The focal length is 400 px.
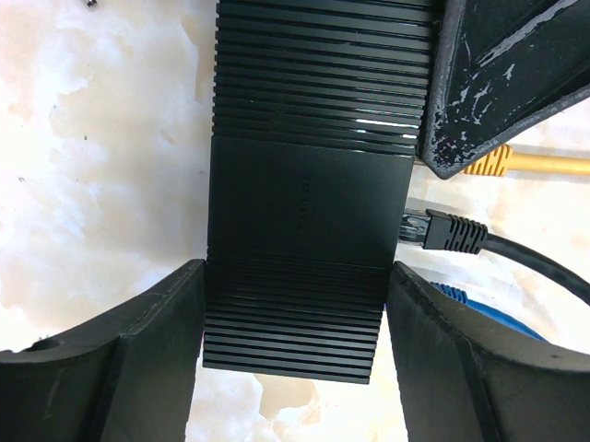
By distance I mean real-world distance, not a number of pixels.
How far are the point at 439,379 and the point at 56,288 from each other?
16.0 cm

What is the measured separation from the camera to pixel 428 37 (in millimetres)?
114

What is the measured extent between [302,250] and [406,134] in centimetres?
5.0

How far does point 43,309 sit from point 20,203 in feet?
0.162

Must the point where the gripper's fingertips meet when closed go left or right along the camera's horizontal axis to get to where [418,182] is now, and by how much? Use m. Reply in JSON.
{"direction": "right", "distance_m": 0.048}

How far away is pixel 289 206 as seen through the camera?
132 millimetres

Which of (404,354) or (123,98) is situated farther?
(123,98)

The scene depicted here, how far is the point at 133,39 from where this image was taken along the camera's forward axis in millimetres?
140

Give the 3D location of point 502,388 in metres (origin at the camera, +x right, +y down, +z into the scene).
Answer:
(0.033, 0.027, 0.063)

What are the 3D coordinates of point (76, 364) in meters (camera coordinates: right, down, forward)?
(-0.034, 0.022, 0.061)

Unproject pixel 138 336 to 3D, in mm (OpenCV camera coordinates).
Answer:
(-33, 24, 84)

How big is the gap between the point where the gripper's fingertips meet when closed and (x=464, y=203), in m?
0.073

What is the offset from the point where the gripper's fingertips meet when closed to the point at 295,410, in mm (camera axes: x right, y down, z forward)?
(0, 73, 45)

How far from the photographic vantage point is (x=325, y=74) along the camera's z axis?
0.119 m

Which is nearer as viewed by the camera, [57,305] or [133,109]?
[133,109]

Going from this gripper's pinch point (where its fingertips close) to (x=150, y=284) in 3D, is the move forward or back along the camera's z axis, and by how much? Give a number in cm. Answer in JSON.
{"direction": "forward", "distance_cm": 2.3}

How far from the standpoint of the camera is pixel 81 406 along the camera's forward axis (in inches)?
2.45

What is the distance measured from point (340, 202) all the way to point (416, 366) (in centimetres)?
5.4

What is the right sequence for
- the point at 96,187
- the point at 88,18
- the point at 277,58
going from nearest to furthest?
the point at 277,58 → the point at 88,18 → the point at 96,187

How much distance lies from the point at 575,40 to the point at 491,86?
0.82 inches

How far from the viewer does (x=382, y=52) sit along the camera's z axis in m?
0.115

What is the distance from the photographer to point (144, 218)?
162mm

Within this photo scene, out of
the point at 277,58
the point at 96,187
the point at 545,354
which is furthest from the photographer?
the point at 96,187

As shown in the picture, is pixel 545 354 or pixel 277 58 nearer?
pixel 545 354

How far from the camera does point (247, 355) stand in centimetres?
14.9

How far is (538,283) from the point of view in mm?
170

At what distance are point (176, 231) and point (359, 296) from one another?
0.257 ft
